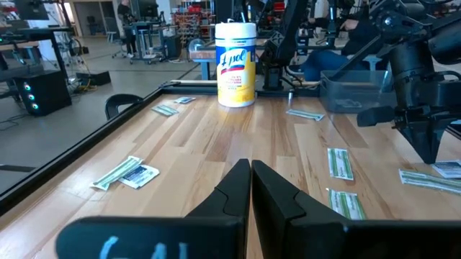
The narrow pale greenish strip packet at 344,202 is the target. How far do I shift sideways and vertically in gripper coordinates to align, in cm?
You'd move 14.2 centimetres right and 14.2 centimetres down.
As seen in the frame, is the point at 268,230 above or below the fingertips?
The point at 268,230 appears below the fingertips in the frame.
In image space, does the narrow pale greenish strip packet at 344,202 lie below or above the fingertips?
The narrow pale greenish strip packet at 344,202 appears below the fingertips in the photo.
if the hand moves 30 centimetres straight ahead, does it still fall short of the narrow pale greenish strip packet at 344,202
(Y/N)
N
